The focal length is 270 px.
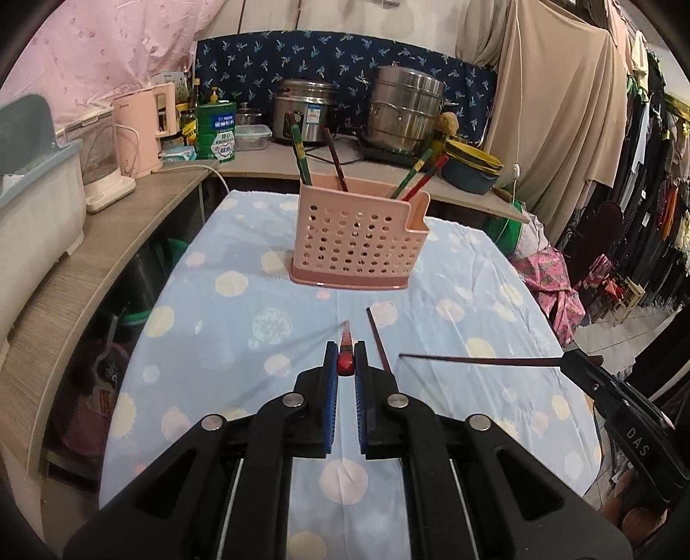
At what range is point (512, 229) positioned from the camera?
91.7cm

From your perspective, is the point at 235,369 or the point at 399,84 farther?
the point at 399,84

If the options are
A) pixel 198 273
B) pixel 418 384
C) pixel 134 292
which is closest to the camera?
pixel 418 384

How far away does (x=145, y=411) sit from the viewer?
0.632 feet

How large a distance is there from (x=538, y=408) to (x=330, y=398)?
0.369 m

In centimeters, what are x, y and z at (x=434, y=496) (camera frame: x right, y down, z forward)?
(1.9, 4.6, 3.9)

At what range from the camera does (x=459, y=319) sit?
37.5 centimetres

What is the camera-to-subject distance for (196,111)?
0.553m

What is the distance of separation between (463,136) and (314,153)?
71.5cm

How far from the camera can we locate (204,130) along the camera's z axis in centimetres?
58.5

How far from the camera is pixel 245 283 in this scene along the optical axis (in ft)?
1.160

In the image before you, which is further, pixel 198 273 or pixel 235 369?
pixel 198 273

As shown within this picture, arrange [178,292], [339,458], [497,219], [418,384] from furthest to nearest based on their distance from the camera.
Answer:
[497,219]
[178,292]
[418,384]
[339,458]

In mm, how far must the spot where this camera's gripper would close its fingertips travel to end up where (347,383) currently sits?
167

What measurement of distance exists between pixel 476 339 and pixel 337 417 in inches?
9.22

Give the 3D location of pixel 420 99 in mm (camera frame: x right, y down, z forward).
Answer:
(250, -602, 713)

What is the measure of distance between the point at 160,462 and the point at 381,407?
66 mm

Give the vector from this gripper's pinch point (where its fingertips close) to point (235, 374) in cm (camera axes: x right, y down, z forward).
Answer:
(-11.9, 6.8, 12.6)

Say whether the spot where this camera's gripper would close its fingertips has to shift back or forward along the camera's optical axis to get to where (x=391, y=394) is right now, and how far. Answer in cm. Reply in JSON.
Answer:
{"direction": "back", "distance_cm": 5.3}

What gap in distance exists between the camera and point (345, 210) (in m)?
0.310

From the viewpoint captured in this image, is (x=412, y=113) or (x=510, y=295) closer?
(x=510, y=295)

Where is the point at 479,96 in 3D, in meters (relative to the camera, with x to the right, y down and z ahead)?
(0.627, -0.862, 0.909)

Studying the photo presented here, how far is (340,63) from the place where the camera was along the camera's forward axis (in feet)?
2.866

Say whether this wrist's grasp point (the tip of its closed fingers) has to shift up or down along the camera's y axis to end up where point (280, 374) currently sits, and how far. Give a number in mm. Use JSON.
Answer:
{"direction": "down", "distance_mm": 68}

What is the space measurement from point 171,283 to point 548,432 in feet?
1.909

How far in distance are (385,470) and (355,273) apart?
258 mm

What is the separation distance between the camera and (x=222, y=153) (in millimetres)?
652
